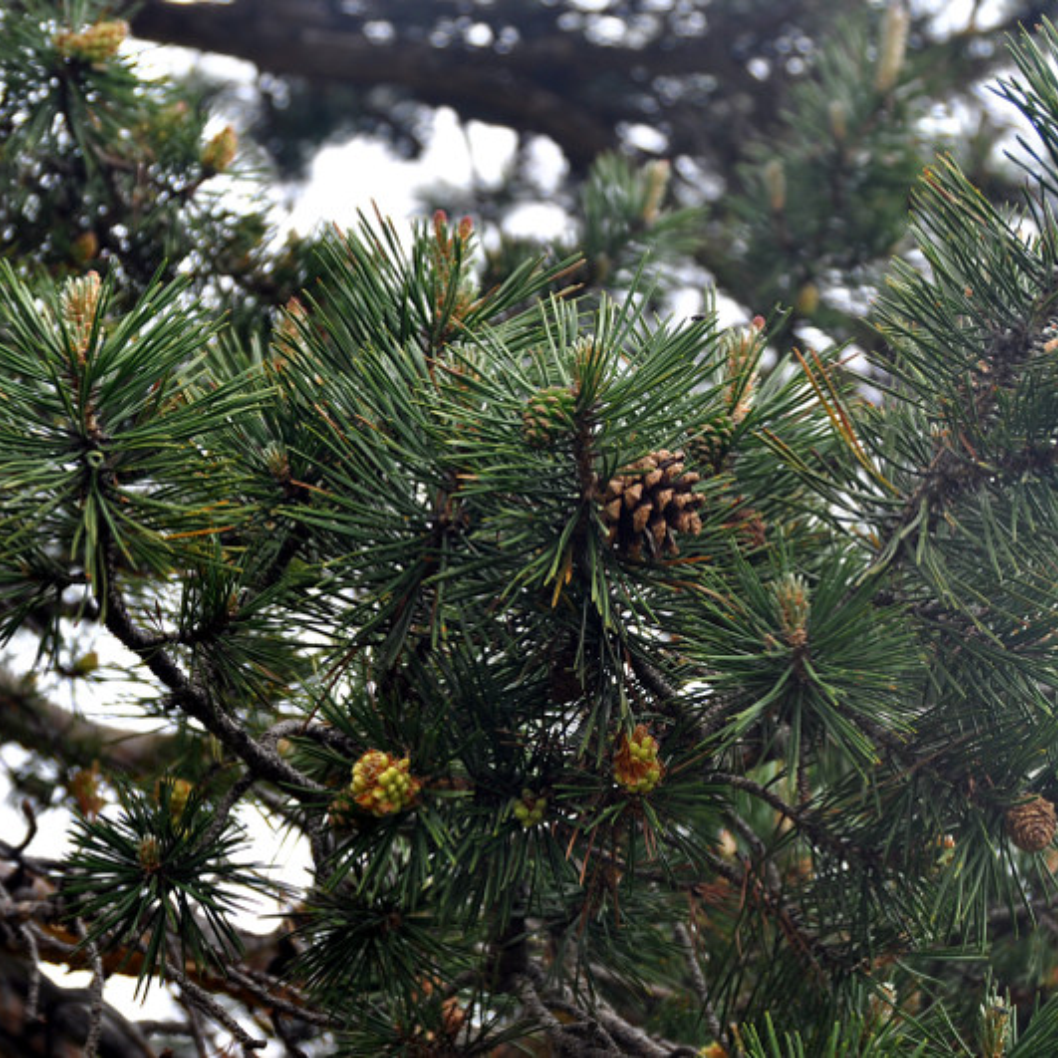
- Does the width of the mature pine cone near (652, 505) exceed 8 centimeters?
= no
